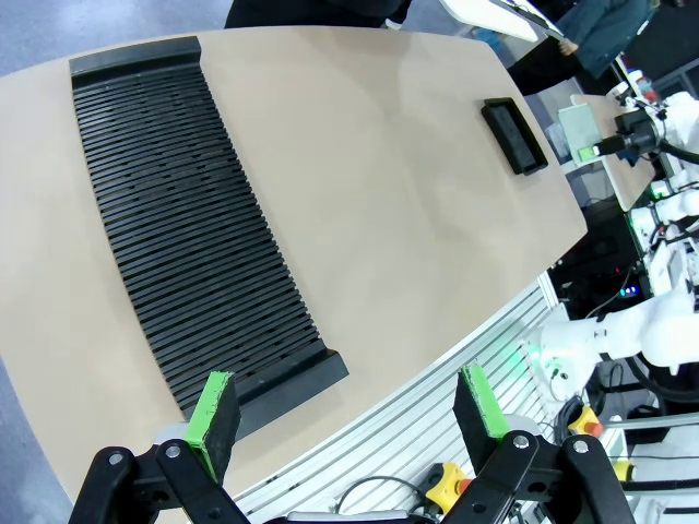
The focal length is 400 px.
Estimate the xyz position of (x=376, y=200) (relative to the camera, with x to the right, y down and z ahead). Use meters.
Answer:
(0.040, -0.099, 0.572)

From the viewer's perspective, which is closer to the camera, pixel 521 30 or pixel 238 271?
pixel 238 271

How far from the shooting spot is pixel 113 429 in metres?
0.32

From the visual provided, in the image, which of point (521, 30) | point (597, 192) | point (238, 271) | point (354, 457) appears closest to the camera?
point (238, 271)

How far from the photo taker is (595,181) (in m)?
2.58

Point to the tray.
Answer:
[513,133]

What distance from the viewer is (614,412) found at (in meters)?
2.54

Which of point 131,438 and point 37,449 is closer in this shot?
point 131,438

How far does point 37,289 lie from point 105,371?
0.11 metres

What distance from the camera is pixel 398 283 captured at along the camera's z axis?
553mm

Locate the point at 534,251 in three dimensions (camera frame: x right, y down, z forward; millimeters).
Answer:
(383, -34, 757)

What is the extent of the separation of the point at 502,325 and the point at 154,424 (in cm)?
76.4

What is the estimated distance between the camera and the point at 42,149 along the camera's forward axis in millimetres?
344

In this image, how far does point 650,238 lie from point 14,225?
2.22m

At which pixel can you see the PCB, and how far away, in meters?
[581,122], 0.662 meters

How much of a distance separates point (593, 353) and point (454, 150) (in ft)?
1.92

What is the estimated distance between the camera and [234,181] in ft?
1.45

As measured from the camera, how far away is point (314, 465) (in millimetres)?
572

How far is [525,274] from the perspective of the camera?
72.2 centimetres
